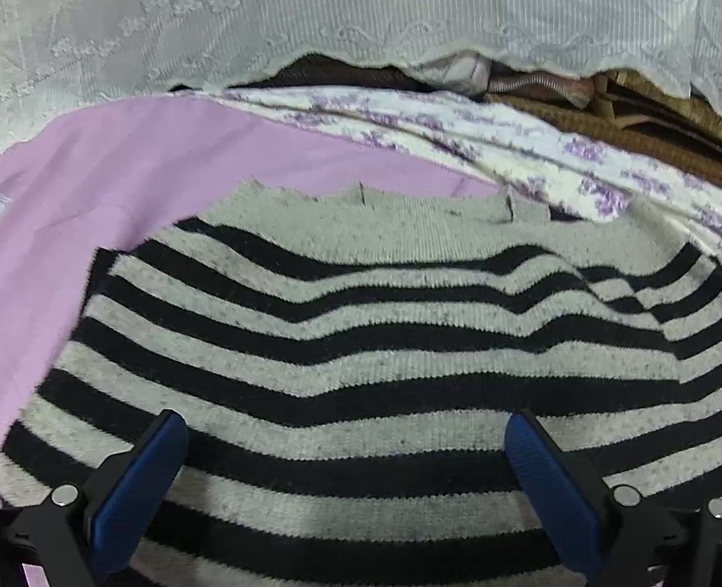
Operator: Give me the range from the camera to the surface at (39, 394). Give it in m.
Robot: Approx. 0.111m
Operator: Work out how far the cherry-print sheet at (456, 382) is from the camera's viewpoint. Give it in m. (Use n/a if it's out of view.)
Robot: n/a
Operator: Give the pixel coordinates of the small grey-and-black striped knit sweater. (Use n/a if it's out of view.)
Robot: (381, 347)
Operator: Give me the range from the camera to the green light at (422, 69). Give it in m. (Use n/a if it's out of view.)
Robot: n/a
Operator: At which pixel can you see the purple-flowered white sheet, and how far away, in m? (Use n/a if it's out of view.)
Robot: (568, 153), 0.306m
